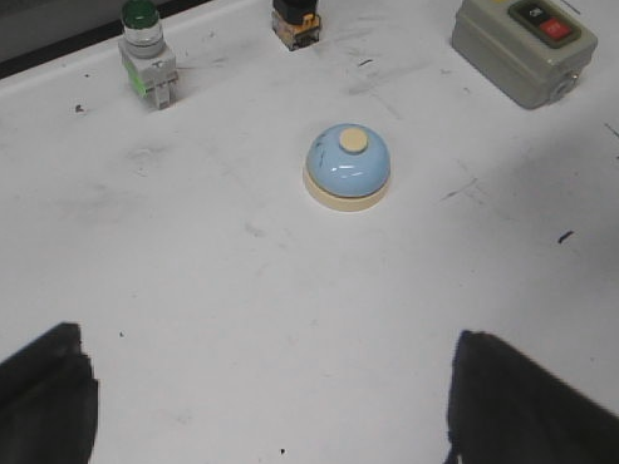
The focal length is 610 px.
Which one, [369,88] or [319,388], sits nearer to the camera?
[319,388]

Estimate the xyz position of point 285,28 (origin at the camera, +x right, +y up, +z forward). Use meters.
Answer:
(-0.020, 0.168, 0.508)

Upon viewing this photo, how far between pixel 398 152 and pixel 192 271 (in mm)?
181

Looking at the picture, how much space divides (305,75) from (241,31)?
0.241 feet

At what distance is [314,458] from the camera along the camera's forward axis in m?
0.35

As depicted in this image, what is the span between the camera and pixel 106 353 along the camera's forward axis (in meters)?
0.37

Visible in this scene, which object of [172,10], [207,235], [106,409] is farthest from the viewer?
[172,10]

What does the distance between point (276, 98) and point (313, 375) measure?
0.23m

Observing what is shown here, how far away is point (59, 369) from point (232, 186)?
35.3 cm

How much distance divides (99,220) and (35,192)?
0.171 feet

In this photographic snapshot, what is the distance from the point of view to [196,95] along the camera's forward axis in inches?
19.07

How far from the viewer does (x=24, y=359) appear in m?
0.09

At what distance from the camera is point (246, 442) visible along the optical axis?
0.35 m

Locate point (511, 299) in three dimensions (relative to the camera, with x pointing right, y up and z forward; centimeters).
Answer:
(13.2, -4.4, 41.0)

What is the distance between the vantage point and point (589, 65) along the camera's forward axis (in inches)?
21.04

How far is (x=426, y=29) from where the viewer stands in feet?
1.79

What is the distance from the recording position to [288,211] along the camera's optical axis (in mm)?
434

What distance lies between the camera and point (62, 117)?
0.46 meters

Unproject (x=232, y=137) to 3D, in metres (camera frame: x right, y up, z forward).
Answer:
(-0.058, 0.072, 0.465)

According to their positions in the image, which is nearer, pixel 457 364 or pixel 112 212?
pixel 457 364

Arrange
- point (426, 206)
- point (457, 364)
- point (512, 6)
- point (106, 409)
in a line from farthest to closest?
point (512, 6), point (426, 206), point (106, 409), point (457, 364)

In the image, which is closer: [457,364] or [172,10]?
[457,364]

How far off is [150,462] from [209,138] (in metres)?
0.23
